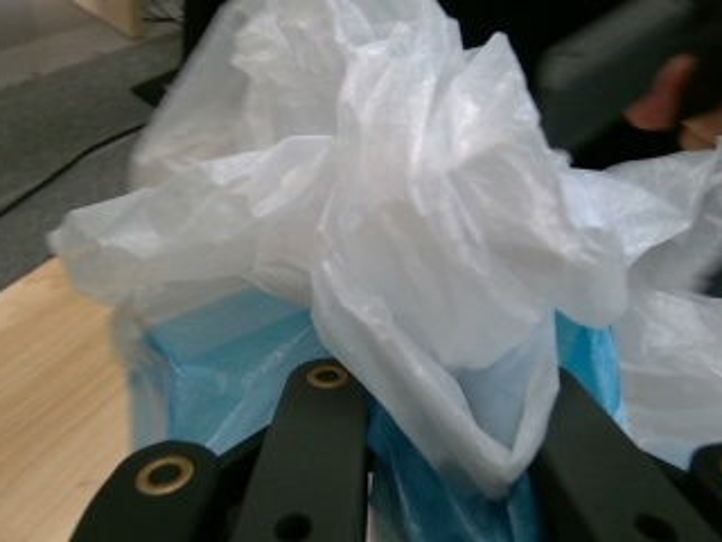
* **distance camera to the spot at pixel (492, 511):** 7.0 centimetres
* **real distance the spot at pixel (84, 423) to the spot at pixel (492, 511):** 38.1 centimetres
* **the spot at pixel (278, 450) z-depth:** 6.0 centimetres
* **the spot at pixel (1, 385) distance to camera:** 36.5 centimetres
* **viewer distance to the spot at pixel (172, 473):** 6.1 centimetres
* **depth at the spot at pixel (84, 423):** 36.5 centimetres
